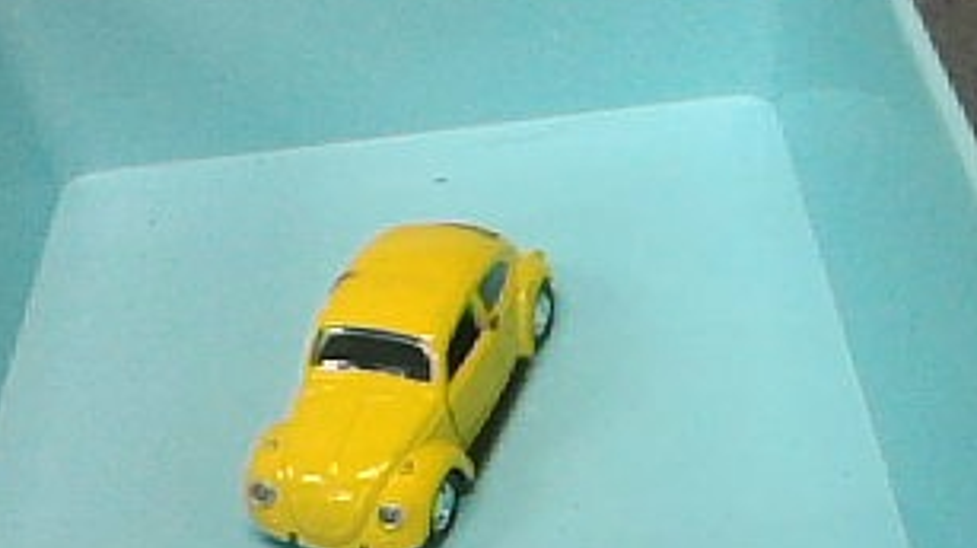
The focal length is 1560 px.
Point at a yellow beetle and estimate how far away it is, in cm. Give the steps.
Location: (428, 320)
Endpoints: (313, 347), (477, 431)
Span in the image = √((477 − 313)² + (431 − 347)²) = 184 px
Real span ≈ 4.2 cm
Distance = focal length × real span / span in the image = 1560 × 4.2 / 184 = 35.6 cm
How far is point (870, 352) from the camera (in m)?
0.374
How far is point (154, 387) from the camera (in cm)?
40.7
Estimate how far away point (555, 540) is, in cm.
35.6
